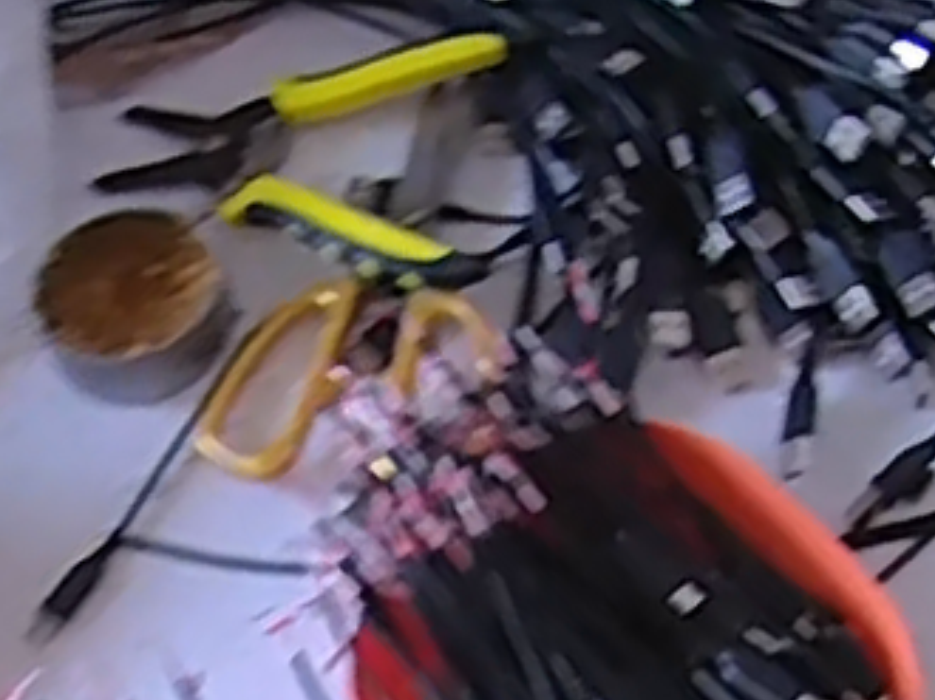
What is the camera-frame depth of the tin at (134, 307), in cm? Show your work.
Edge pixels: (32, 310), (236, 310)
Real size across the view ~ 7.0 cm
Size in the image = 236 - 32 = 204 px
Focal length ~ 1610 px
Depth = focal length * real size / size in the image = 1610 * 7.0 / 204 = 55.2 cm
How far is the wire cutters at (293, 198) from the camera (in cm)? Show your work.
Edge pixels: (94, 188), (507, 42)
Real size across the view ~ 15.9 cm
Size in the image = sqrt((507 - 94)**2 + (188 - 42)**2) = 438 px
Depth = focal length * real size / size in the image = 1610 * 15.9 / 438 = 58.4 cm
